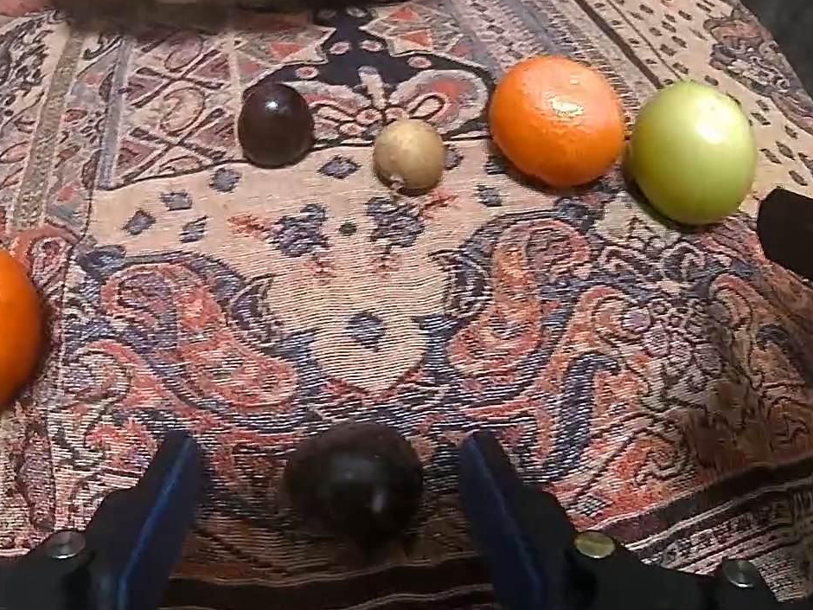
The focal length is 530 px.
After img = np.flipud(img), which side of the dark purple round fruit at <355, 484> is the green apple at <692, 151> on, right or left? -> right
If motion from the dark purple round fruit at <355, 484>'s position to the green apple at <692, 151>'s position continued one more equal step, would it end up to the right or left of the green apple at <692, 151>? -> right
